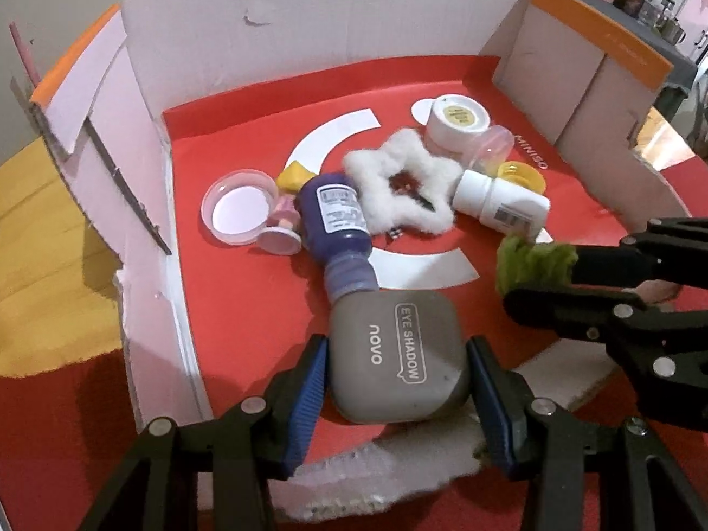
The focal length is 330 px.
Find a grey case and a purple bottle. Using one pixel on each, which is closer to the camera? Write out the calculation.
Grey case: at (396, 348), depth: about 10.6 cm
Purple bottle: at (338, 241), depth: about 12.8 cm
Comparison: 10.6 < 12.8
Answer: grey case
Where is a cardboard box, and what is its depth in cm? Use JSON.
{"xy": [272, 62], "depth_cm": 16.6}
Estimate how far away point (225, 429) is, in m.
0.065
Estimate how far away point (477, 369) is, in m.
0.099
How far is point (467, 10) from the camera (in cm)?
18.5
